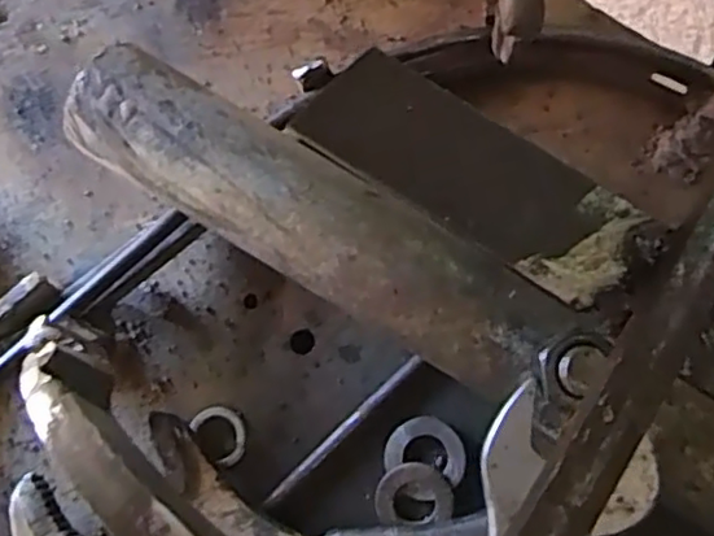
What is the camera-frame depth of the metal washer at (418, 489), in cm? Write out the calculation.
Edge pixels: (374, 493), (453, 493)
Actual span across the line of sight ≈ 2.3 cm
Apparent span = 453 − 374 = 79 px
Focal length ≈ 780 px
Depth = focal length × actual span / apparent span = 780 × 2.3 / 79 = 22.7 cm
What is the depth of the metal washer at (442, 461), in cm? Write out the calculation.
Edge pixels: (383, 452), (466, 452)
Actual span across the line of sight ≈ 2.5 cm
Apparent span = 466 − 383 = 83 px
Depth = focal length × actual span / apparent span = 780 × 2.5 / 83 = 23.5 cm
